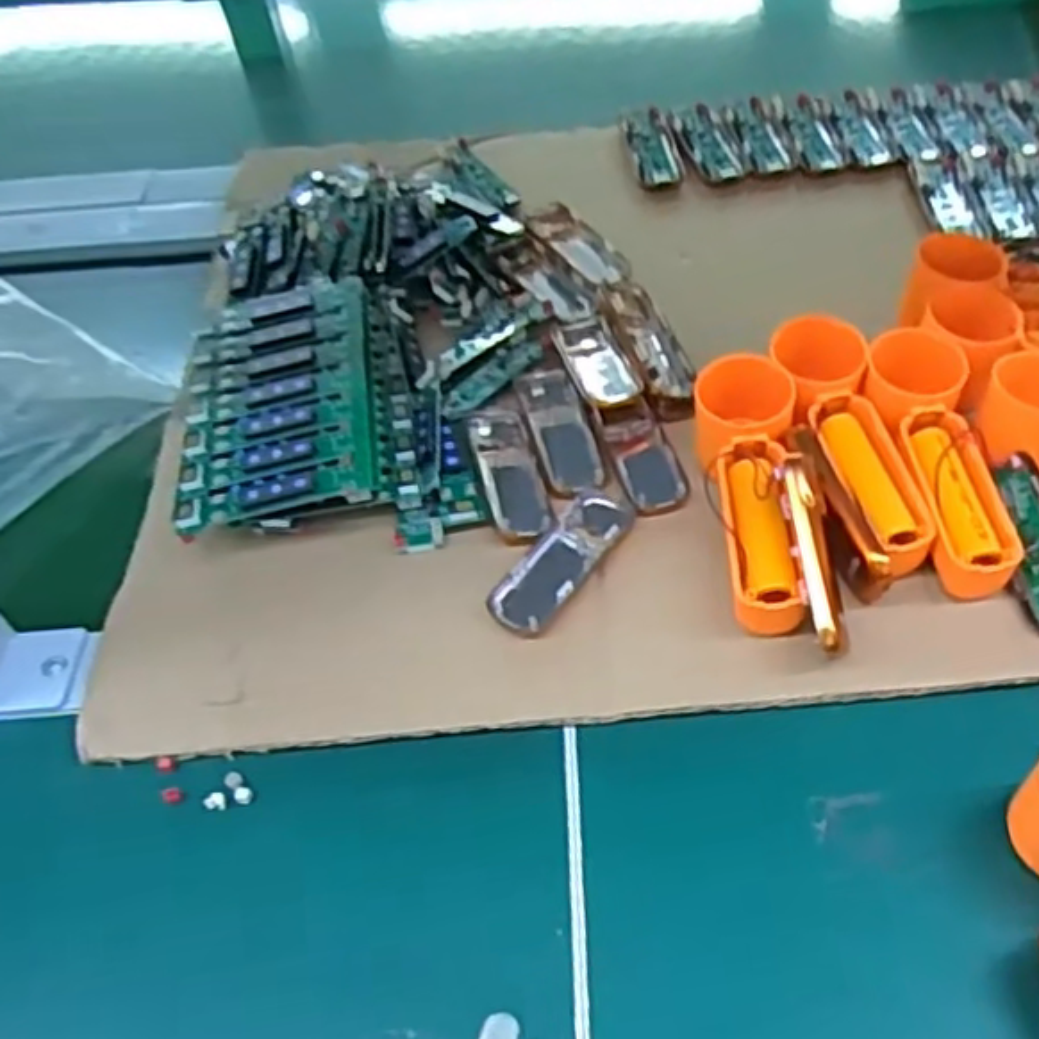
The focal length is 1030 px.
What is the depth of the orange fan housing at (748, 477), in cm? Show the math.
Opposite edges: (741, 353), (759, 635)
True span ≈ 12.1 cm
Span in pixels = √((759 - 741)² + (635 - 353)²) = 283 px
Distance = focal length · true span / span in pixels = 1030 · 12.1 / 283 = 44.0 cm
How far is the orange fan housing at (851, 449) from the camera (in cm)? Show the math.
Opposite edges: (805, 316), (909, 574)
True span ≈ 12.3 cm
Span in pixels = √((909 - 805)² + (574 - 316)²) = 278 px
Distance = focal length · true span / span in pixels = 1030 · 12.3 / 278 = 45.6 cm
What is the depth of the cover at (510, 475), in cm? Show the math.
Opposite edges: (488, 408), (531, 542)
True span ≈ 6.6 cm
Span in pixels = √((531 - 488)² + (542 - 408)²) = 141 px
Distance = focal length · true span / span in pixels = 1030 · 6.6 / 141 = 48.2 cm
